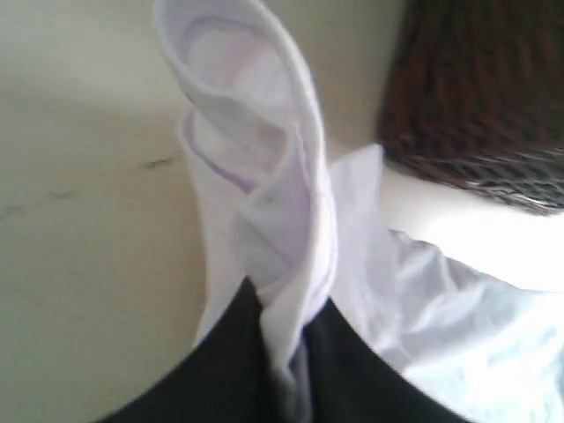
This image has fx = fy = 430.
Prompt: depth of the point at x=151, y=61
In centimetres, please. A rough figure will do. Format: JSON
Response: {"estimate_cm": 23}

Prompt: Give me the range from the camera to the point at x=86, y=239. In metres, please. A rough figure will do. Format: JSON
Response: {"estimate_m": 0.21}

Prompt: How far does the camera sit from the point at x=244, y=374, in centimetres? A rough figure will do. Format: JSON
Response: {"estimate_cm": 7}

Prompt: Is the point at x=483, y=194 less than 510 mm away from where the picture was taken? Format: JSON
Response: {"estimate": true}

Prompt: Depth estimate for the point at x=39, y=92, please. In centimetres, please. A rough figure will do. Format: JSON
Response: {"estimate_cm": 20}

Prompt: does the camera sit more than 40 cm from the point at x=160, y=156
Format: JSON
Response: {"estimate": false}

